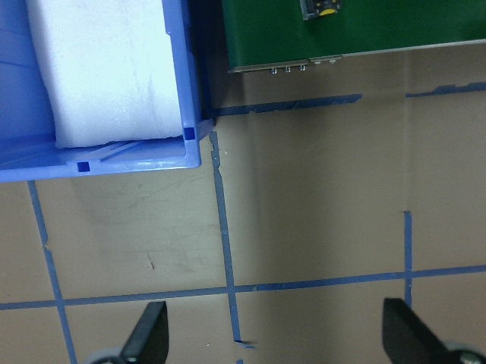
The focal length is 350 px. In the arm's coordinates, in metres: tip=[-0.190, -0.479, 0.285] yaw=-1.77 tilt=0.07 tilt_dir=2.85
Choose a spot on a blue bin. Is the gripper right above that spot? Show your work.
Blue bin: at (29, 155)
Spot straight below the gripper: (257, 187)
Gap right in the image ≈ -0.239 m
Gap up in the image ≈ 0.055 m
Image right, in the arm's axes = (cos(yaw), sin(yaw)) = (cos(-1.77), sin(-1.77)) = (-0.198, -0.980)
Image up, in the arm's axes = (-sin(yaw), cos(yaw)) = (0.980, -0.198)
Move = gap right * image right + gap up * image up = -0.239 * (-0.198, -0.980) + 0.055 * (0.980, -0.198) = (0.101, 0.223) m
New position = tip + move = (-0.190, -0.479) + (0.101, 0.223) = (-0.089, -0.256) m
Length of the move = sqrt(0.101^2 + 0.223^2) = 0.245 m
Lined up (within 0.02 m)? 0.245 >= 0.02, so no
